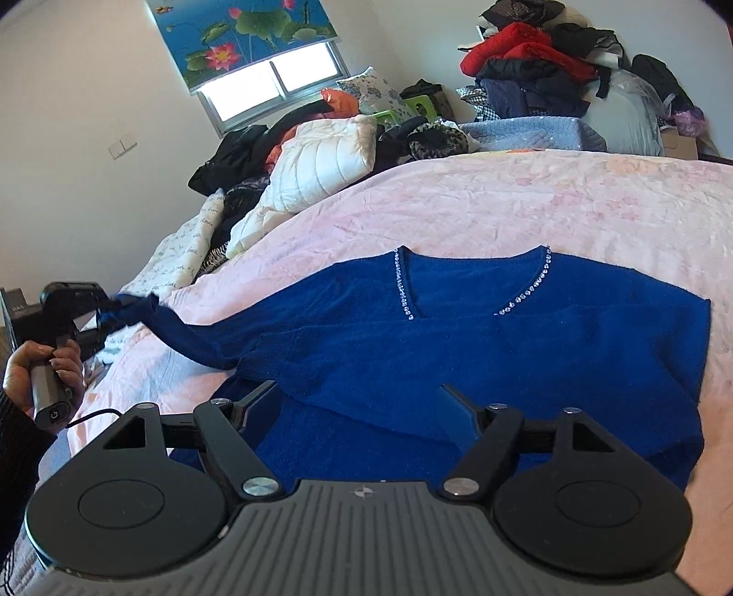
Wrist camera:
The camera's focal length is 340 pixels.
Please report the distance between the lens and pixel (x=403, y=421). 23.7 cm
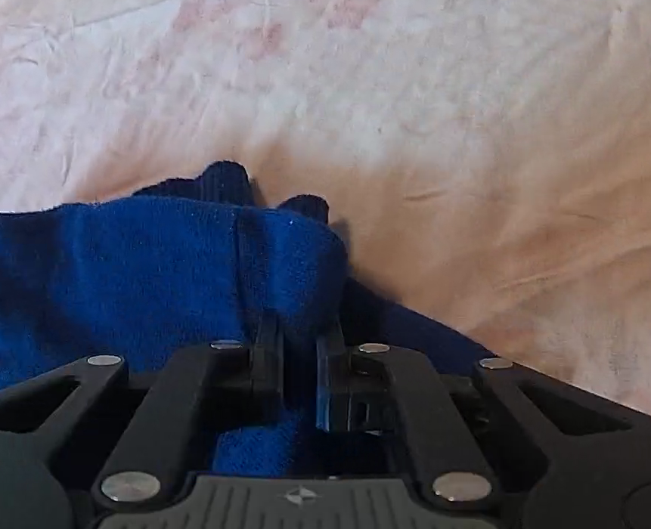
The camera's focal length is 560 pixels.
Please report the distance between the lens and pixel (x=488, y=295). 15.3 cm
